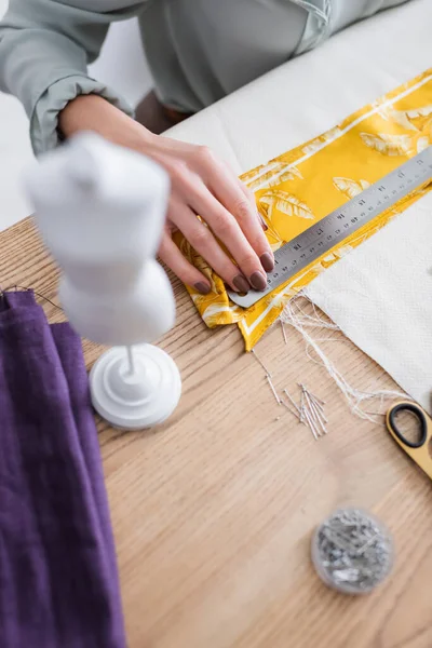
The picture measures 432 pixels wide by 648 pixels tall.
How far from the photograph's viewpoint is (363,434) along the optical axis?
480 millimetres

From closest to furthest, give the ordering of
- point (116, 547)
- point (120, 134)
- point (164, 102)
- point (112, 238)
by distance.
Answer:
point (112, 238) → point (116, 547) → point (120, 134) → point (164, 102)

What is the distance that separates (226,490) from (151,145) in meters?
0.36

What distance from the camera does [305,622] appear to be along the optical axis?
401 millimetres

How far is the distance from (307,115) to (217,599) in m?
0.56

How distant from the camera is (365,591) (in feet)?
1.34

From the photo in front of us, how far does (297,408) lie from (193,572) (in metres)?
0.16

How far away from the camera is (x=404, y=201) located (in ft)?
2.07

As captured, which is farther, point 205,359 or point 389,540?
point 205,359

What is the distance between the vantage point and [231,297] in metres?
0.54

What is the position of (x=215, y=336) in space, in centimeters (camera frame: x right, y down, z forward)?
(0, 1, 53)

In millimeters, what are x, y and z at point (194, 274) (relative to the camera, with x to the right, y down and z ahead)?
(-21, -48, 538)

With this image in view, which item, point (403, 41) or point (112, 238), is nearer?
point (112, 238)

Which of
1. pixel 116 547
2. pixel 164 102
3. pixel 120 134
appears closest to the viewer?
pixel 116 547

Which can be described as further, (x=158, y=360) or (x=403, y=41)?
(x=403, y=41)

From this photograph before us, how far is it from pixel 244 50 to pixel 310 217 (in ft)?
1.12

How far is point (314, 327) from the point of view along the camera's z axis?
535 mm

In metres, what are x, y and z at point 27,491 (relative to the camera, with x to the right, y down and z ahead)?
(-0.14, 0.13, 0.42)

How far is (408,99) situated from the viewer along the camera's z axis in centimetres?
73

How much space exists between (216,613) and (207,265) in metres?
0.31

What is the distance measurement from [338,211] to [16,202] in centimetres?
96

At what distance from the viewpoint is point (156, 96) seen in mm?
1005

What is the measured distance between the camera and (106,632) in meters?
0.37
